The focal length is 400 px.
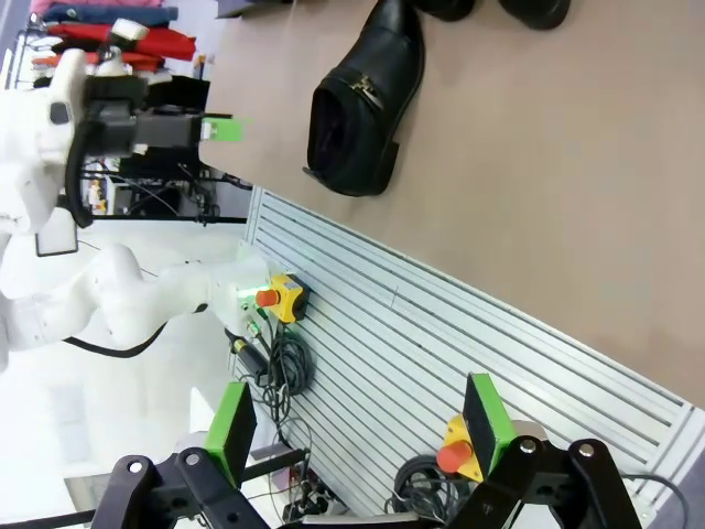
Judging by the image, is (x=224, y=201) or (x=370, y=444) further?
(x=224, y=201)

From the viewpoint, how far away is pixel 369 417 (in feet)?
2.406

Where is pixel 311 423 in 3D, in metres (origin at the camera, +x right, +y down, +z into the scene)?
(-0.094, 0.345, 0.869)

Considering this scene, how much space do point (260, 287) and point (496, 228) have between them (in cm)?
63.5

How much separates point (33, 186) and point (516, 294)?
20.49 inches

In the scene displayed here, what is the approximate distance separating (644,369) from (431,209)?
0.284 metres

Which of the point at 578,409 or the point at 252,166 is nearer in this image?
the point at 578,409

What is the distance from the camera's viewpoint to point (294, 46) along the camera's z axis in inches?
24.30

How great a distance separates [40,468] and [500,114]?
1634mm

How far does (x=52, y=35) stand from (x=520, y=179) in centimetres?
198.3

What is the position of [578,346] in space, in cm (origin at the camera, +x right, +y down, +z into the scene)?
(28.8, 9.4, 44.6)

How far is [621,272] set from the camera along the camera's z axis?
11.65 inches

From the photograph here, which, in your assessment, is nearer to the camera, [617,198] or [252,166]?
[617,198]

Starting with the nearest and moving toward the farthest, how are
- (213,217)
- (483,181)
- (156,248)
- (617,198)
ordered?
(617,198)
(483,181)
(156,248)
(213,217)

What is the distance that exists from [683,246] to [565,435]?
12.50 inches

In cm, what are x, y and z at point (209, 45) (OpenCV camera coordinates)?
(-117.3, -186.8, 277.9)

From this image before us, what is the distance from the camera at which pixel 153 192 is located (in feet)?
9.893

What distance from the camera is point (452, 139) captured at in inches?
16.36

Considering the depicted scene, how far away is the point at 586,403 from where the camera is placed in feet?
1.431

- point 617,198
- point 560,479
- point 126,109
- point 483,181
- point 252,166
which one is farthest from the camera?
point 252,166

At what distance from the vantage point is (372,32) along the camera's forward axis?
42.6 cm

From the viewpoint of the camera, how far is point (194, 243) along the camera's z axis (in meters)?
1.154

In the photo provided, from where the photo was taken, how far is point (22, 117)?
274mm
